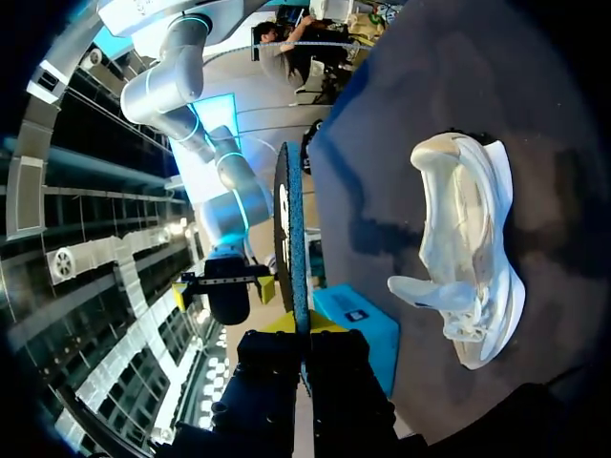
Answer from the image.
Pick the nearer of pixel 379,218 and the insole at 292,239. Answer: The insole at 292,239.
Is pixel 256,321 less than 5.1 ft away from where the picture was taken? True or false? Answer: False.
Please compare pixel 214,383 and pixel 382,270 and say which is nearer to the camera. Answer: Pixel 382,270.
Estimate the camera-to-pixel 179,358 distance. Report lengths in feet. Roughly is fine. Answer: Around 14 ft.
